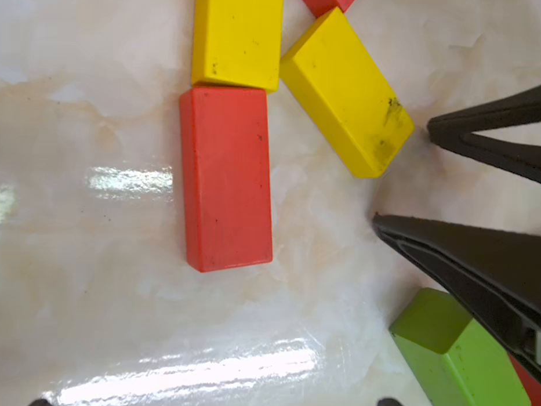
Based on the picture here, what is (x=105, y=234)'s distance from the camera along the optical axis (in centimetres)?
12.7

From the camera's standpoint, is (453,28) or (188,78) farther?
(453,28)

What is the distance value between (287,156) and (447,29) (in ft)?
0.360

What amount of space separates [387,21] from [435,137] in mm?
56

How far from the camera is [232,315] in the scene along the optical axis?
0.506 feet

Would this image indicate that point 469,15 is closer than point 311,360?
No

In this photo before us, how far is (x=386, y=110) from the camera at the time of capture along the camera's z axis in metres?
0.170

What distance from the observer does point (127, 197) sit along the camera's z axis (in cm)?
13.1

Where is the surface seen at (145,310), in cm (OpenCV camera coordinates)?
(-4.6, 3.6, 13.6)

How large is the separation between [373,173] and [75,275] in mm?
122

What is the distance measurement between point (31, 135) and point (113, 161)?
0.088ft

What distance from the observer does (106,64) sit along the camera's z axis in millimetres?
125

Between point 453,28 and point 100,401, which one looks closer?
point 100,401

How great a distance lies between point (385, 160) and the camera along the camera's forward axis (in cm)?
17.0

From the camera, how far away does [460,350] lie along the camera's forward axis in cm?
17.5

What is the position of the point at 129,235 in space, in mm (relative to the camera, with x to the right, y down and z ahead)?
(-50, 11, 132)

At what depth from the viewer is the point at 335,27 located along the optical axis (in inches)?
6.12

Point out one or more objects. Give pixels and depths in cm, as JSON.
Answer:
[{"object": "red oblong stem block", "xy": [227, 178], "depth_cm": 13.5}]
